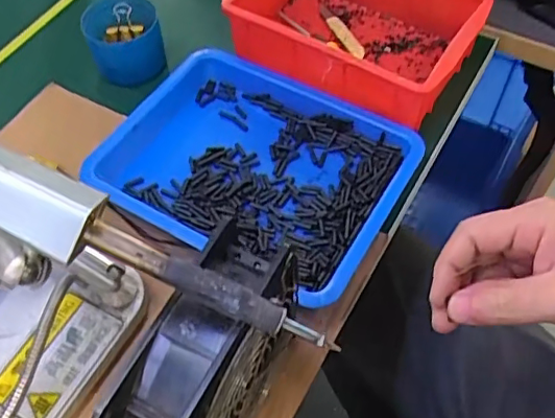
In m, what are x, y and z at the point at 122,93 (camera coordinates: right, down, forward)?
(-0.150, -0.112, 0.574)

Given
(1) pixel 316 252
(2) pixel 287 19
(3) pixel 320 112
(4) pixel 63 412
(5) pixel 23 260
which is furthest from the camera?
(2) pixel 287 19

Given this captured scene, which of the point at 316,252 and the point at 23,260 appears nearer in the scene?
the point at 23,260

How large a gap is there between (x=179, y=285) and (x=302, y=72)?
312mm

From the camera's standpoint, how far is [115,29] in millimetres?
528

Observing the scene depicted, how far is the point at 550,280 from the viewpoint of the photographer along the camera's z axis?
1.057 feet

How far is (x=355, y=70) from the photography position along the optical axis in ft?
1.56

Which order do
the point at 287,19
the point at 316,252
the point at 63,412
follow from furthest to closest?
the point at 287,19
the point at 316,252
the point at 63,412

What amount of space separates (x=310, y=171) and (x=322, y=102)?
0.06m

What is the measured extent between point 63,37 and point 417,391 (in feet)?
1.61

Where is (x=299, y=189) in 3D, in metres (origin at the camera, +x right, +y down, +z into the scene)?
(0.017, -0.015, 0.456)

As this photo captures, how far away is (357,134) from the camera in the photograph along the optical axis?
48.1 cm

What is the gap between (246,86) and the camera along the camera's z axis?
0.52 meters

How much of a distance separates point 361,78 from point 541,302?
23.9 centimetres

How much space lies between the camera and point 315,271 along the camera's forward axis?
1.352 ft

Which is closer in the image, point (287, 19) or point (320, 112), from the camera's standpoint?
point (320, 112)

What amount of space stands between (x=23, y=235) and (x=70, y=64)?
1.247 ft

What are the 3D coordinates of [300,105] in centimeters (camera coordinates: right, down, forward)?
(2.0, -8.8, 50.0)

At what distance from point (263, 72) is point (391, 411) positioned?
0.39 meters

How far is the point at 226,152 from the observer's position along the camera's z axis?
47.6 centimetres

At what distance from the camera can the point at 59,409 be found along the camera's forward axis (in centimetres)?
35.9

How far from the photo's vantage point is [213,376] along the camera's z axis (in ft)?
0.87

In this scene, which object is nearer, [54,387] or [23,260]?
[23,260]
